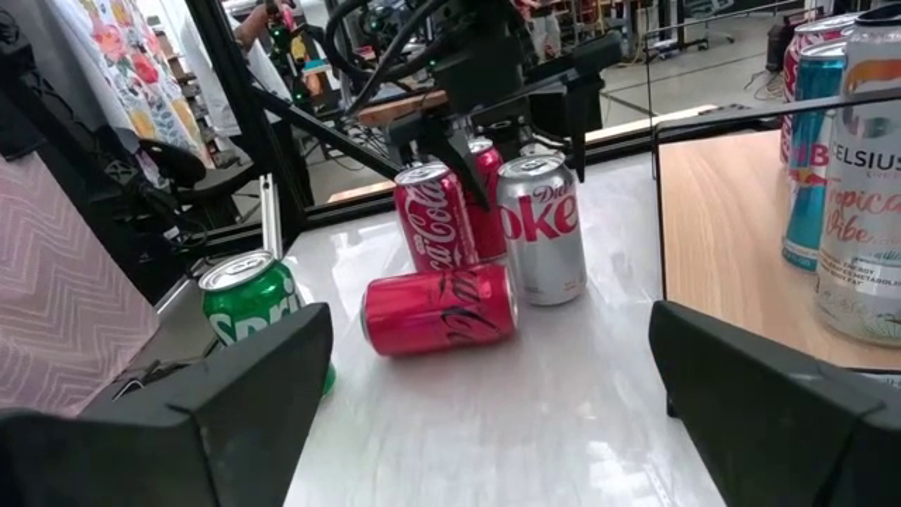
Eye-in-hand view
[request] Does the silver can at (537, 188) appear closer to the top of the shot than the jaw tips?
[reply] yep
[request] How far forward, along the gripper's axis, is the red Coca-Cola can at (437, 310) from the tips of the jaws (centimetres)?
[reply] roughly 23.3 centimetres
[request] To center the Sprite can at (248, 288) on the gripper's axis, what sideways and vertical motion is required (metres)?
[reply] left: 0.146 metres / down: 0.075 metres
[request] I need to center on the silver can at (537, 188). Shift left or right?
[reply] right
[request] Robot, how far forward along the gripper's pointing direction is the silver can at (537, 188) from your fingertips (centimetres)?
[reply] roughly 26.6 centimetres
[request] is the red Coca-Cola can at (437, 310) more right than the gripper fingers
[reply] nope
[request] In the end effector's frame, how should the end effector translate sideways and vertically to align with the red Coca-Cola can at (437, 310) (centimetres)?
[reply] left: 1.9 centimetres / down: 11.5 centimetres
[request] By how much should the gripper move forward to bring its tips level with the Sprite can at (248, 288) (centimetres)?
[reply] roughly 18.8 centimetres
